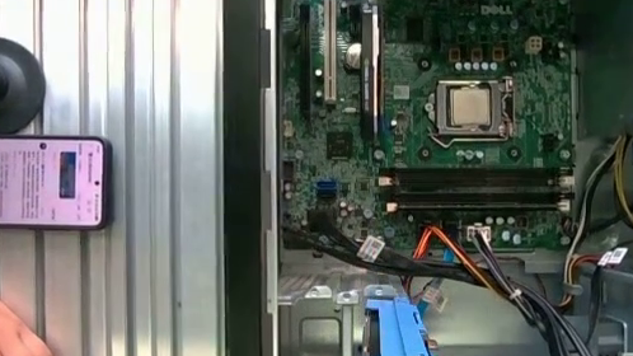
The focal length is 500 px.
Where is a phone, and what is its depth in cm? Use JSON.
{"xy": [29, 182], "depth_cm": 42.1}
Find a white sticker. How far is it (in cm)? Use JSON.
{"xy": [374, 246], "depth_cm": 34.9}
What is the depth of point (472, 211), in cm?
41.6
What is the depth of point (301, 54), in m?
0.416
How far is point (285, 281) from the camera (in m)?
0.368
